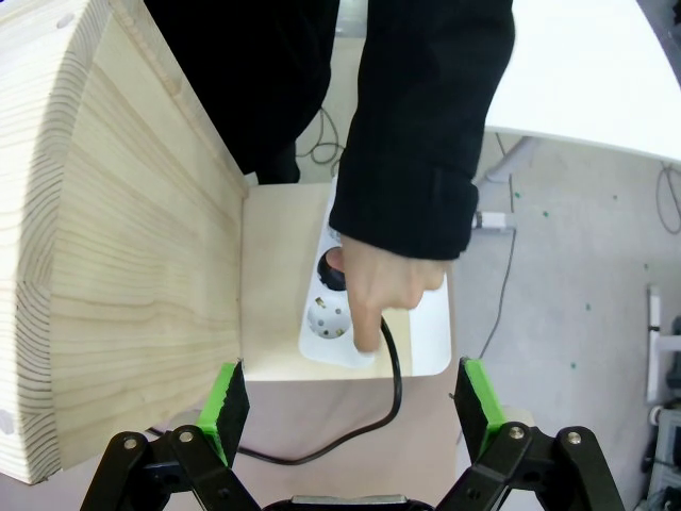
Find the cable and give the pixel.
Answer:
[398,394]

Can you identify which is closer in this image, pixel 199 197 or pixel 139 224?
pixel 139 224

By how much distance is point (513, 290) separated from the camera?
51.41 inches

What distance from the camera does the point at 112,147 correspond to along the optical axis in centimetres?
13.8

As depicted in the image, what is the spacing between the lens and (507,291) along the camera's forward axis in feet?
4.281

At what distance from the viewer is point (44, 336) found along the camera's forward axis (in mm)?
95

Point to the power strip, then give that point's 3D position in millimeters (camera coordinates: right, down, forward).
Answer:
[331,318], at (-8, 47, 330)

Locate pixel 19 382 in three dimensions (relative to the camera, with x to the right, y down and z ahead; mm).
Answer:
(-93, 34, 80)

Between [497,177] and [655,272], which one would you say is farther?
[655,272]

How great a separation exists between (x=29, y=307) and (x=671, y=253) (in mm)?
2075

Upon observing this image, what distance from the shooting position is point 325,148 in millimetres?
1389

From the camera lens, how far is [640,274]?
131.9cm

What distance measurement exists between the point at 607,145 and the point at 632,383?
4.334 ft

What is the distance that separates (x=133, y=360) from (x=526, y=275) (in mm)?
1397

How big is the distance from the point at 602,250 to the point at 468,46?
59.70 inches

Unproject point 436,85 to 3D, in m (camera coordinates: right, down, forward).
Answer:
(0.056, -0.104, 0.204)

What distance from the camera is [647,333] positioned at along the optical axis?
4.189 feet

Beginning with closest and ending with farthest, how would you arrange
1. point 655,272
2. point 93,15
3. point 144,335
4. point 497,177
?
point 93,15
point 144,335
point 497,177
point 655,272

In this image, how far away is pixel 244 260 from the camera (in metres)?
0.374
